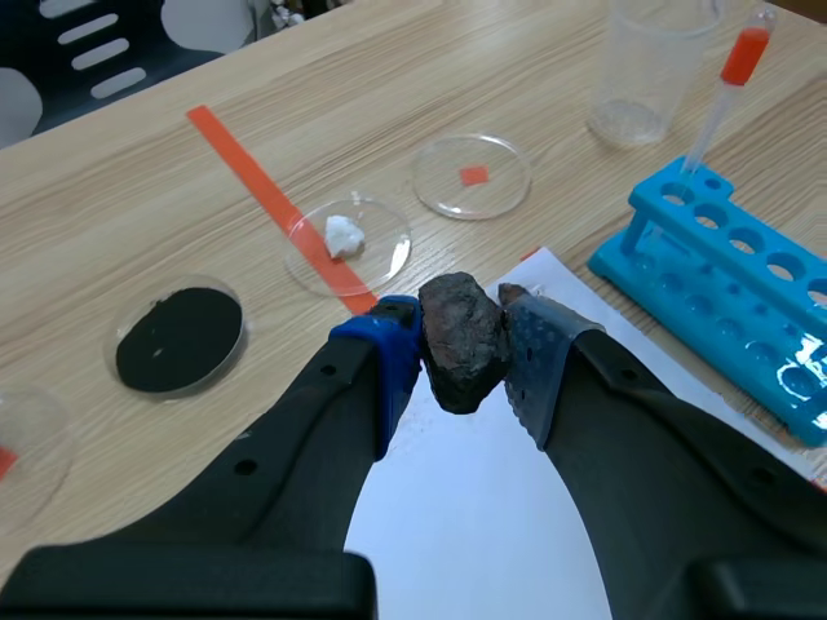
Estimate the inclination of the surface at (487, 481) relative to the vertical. 90 deg.
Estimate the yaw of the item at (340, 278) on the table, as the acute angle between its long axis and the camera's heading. 32 deg.
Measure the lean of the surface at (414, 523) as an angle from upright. 89 deg.
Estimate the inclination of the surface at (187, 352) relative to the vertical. 86 deg.
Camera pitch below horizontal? 56 deg.
